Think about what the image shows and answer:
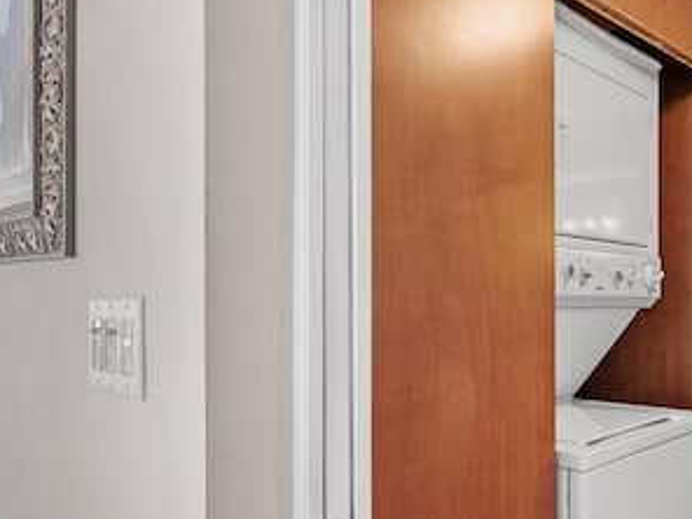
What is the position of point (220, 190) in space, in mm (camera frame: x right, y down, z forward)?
(-137, -75, 847)

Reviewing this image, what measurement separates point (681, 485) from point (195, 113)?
1.45 m

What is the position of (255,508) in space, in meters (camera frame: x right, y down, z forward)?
(-0.09, 0.27, 0.79)

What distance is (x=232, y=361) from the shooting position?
817 millimetres

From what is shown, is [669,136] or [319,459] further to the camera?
[669,136]

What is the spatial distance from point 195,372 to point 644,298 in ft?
4.70

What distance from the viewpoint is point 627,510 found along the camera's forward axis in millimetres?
1483

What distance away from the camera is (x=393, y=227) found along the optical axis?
1042mm

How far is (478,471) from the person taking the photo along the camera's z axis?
116 cm

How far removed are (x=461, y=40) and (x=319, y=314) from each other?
61 cm

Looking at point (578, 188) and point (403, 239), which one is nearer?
point (403, 239)

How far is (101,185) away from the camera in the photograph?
1.11 meters

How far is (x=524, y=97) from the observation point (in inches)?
52.1

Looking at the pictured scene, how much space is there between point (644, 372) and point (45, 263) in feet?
5.51

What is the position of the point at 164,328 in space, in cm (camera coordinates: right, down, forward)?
(-22, 9, 94)

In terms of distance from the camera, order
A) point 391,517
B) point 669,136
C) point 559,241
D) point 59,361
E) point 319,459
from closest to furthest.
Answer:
point 319,459, point 391,517, point 59,361, point 559,241, point 669,136

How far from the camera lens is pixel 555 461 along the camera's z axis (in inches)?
54.0

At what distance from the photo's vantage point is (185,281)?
0.91 metres

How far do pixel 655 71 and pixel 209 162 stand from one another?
1577 millimetres

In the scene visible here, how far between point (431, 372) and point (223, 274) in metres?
0.39

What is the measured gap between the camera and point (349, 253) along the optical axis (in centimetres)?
83

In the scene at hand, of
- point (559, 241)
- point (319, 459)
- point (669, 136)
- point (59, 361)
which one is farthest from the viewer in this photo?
point (669, 136)

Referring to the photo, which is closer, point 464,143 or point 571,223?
point 464,143
